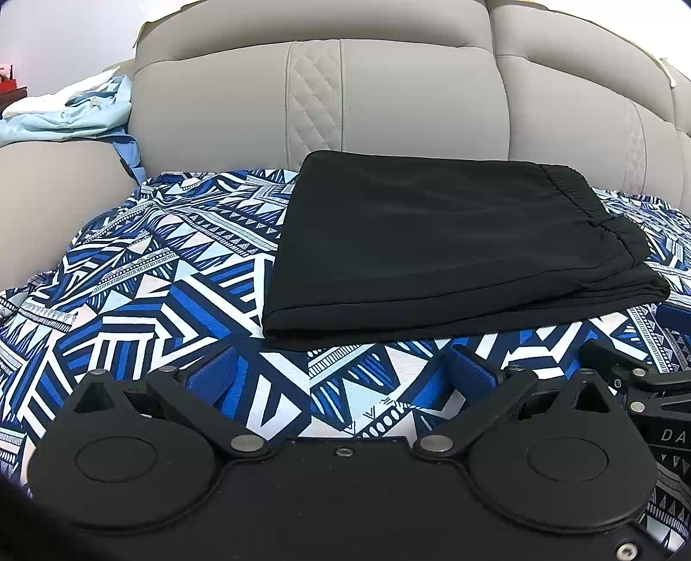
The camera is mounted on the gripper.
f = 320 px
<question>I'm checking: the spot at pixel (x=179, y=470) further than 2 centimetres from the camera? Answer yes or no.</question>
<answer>yes</answer>
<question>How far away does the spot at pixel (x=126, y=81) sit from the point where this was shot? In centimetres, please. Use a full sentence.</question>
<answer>Relative to the camera, the spot at pixel (x=126, y=81) sits at a depth of 47.2 centimetres.</answer>
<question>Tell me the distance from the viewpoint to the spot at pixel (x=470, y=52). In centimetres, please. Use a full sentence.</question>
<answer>From where the picture was taken, the spot at pixel (x=470, y=52) is about 44.2 centimetres away.</answer>
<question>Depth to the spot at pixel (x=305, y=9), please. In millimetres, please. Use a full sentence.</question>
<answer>The spot at pixel (x=305, y=9) is at a depth of 403 millimetres.</answer>
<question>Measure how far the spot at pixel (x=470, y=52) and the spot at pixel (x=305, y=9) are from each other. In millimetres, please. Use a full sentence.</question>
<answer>The spot at pixel (x=470, y=52) and the spot at pixel (x=305, y=9) sit about 296 millimetres from each other.</answer>
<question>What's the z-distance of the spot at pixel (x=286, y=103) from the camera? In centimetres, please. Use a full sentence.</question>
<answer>From the lens, the spot at pixel (x=286, y=103) is about 43.8 centimetres away.</answer>
